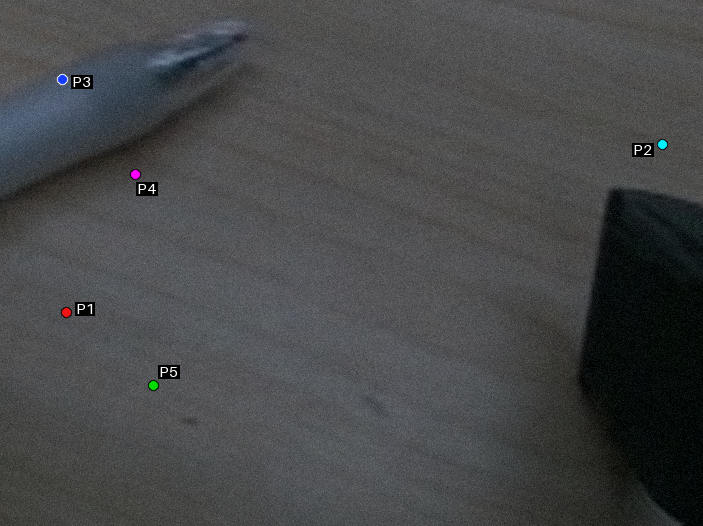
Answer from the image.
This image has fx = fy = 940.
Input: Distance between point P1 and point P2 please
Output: 3.0 inches
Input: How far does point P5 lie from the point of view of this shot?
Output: 4.0 inches
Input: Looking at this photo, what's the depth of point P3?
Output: 4.3 inches
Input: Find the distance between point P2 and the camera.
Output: 5.0 inches
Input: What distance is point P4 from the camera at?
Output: 4.4 inches
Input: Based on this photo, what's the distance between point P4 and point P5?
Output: 1.1 inches
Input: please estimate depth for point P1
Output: 4.1 inches
